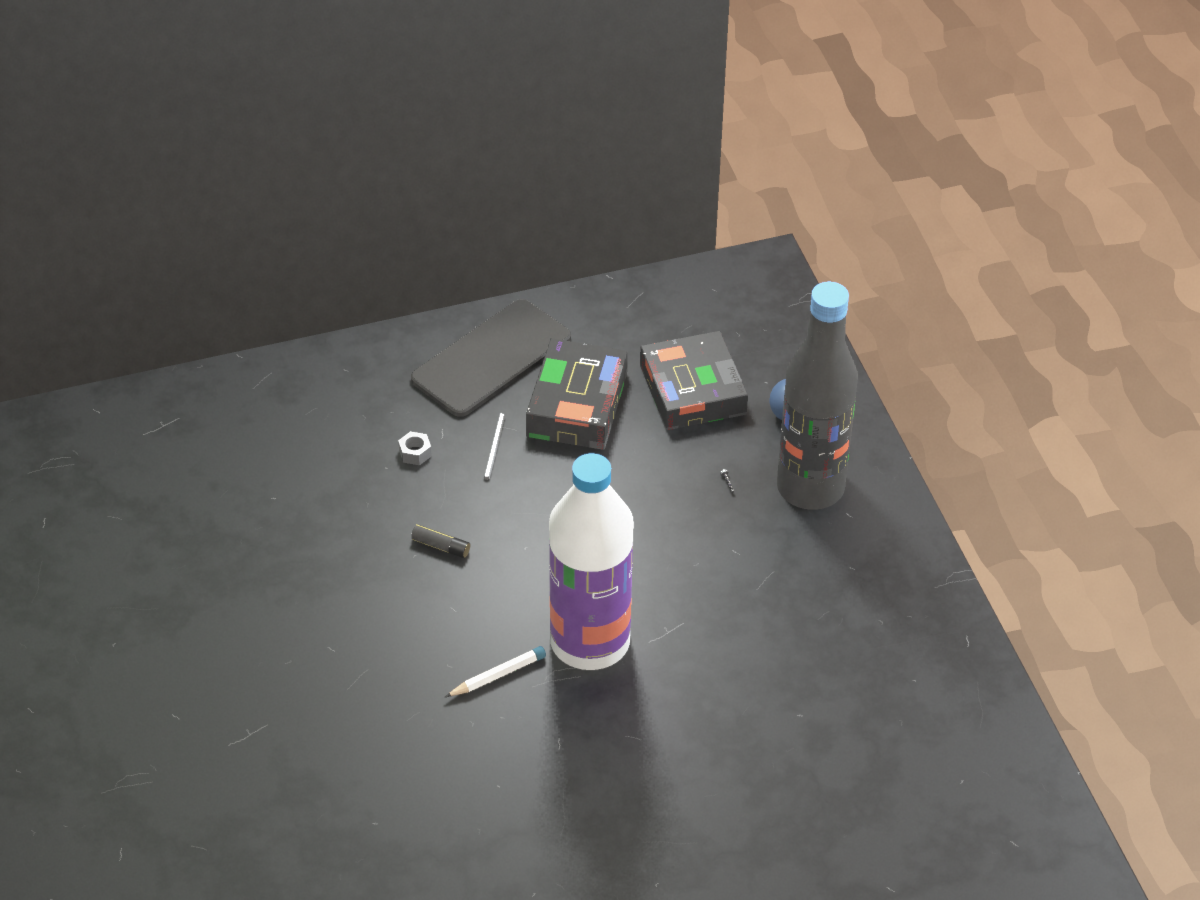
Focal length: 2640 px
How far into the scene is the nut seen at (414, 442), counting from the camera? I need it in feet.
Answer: 7.7
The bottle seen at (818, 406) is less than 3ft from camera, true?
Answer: No.
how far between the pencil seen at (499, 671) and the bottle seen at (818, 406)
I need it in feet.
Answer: 1.1
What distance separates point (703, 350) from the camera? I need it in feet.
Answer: 7.8
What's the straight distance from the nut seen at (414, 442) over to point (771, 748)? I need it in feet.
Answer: 1.5
